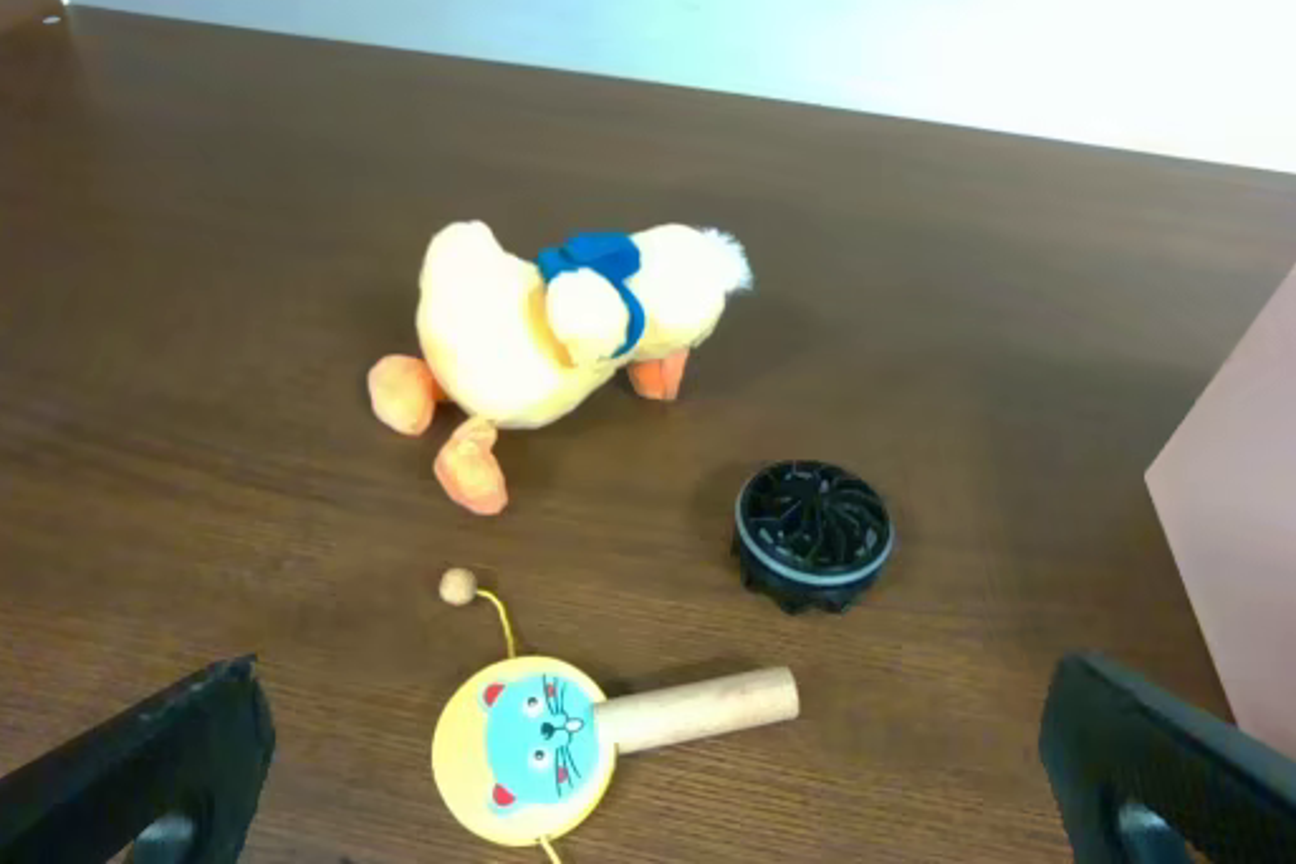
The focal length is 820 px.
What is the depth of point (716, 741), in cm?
23.6
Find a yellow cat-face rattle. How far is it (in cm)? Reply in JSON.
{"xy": [534, 733], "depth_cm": 22.1}
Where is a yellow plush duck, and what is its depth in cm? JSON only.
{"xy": [539, 324], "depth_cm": 28.0}
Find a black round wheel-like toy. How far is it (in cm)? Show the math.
Pixel: (814, 539)
Edge pixels: (736, 536), (893, 536)
Size in pixels = 893 - 736 = 157 px
Physical size ≈ 5.1 cm
Distance from the camera = focal length × physical size / size in pixels = 820 × 5.1 / 157 = 26.6 cm
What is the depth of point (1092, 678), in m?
0.086
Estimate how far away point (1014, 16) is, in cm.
52.4
